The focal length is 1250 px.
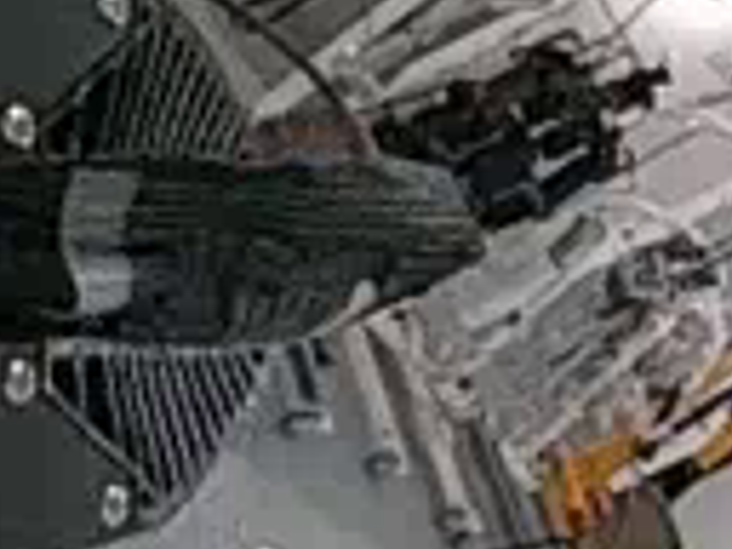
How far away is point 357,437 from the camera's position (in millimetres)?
4123

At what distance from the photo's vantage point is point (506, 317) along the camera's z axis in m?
5.430

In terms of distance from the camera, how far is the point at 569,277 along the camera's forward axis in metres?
5.274

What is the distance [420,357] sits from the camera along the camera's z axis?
519.9 centimetres

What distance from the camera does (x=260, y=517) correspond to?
3.163 metres

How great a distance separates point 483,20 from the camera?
4.123 m
